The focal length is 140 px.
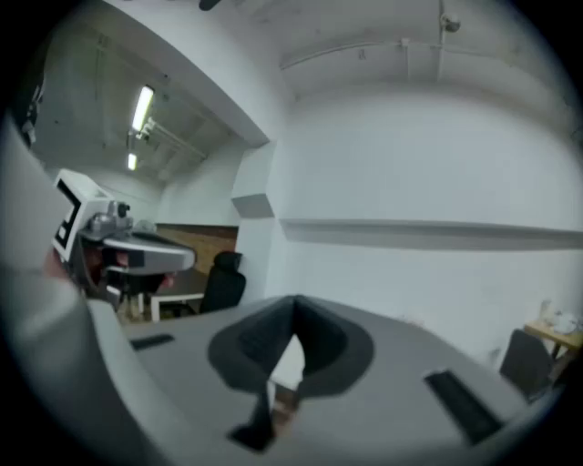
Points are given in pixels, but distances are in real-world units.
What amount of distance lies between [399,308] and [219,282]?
4.223ft

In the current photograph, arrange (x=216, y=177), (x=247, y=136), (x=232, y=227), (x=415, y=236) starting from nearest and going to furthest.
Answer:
(x=415, y=236)
(x=247, y=136)
(x=232, y=227)
(x=216, y=177)

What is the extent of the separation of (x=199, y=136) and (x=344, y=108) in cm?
295.3

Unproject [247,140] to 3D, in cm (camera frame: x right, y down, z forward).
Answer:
(-43.9, -84.2, 111.1)

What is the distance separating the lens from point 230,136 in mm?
2122

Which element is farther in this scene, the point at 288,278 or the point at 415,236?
the point at 288,278

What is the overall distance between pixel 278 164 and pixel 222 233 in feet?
3.773

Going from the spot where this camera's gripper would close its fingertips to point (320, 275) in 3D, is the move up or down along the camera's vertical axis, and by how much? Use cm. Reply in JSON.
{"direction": "down", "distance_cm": 27.0}

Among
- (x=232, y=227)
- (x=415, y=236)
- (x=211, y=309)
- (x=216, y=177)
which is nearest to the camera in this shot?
(x=415, y=236)

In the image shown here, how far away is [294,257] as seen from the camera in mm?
1080

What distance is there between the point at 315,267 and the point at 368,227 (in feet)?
1.538

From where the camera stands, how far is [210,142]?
240.5 cm

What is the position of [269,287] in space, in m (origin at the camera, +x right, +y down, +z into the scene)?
(-0.184, 0.415, 0.952)

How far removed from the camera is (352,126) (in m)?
0.926

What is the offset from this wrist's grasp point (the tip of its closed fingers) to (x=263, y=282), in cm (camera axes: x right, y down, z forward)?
(-21.1, 31.9, 82.5)

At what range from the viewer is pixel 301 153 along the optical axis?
1.103 m

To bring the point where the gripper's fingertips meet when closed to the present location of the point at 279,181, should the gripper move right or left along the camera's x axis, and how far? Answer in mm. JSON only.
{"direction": "left", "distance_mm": 114}

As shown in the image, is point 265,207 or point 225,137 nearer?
point 265,207

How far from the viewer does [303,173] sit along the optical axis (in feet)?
3.367

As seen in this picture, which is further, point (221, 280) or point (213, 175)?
point (213, 175)

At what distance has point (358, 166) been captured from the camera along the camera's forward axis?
0.830 meters

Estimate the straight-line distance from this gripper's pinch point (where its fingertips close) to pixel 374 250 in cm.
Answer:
88.9

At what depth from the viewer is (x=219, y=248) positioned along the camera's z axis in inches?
63.15

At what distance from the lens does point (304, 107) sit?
4.263 ft

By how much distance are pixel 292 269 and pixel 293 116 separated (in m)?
1.695

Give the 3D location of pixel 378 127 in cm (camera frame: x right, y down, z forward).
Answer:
(65.2, -79.7, 81.5)

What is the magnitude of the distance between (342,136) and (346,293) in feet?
3.878
